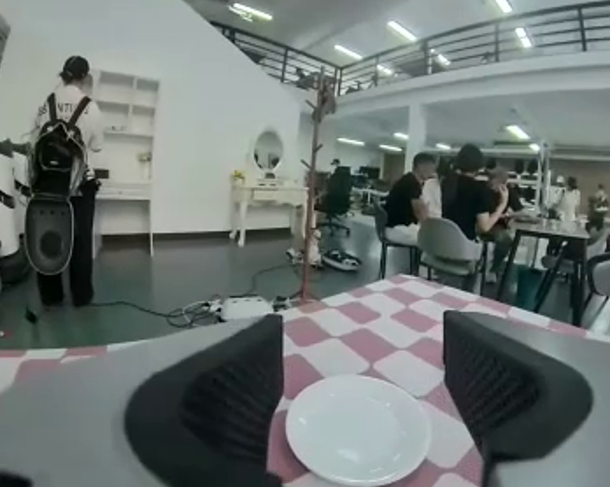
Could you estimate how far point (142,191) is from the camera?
262 centimetres from the camera.

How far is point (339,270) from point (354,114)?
Somewhere around 399 centimetres.

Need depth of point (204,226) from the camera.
It's 354 centimetres away.

